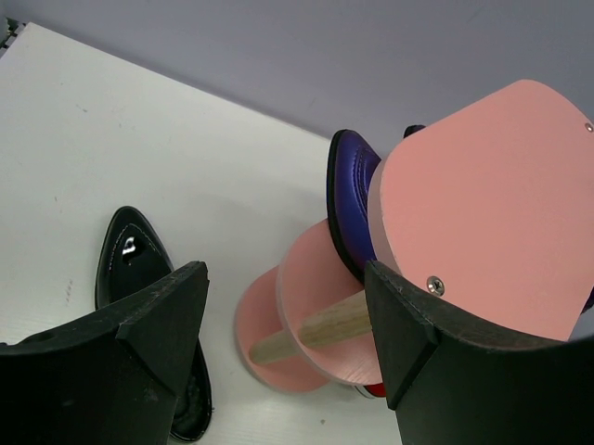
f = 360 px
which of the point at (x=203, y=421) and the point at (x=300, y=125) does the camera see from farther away point at (x=300, y=125)
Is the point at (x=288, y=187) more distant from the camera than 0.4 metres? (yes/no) yes
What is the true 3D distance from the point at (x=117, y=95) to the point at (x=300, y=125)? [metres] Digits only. 0.326
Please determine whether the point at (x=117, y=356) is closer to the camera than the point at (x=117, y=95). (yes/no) yes
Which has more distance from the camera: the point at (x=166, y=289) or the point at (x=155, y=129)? point at (x=155, y=129)
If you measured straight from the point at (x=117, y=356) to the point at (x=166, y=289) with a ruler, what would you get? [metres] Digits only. 0.033
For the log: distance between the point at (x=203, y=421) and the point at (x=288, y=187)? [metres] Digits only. 0.388
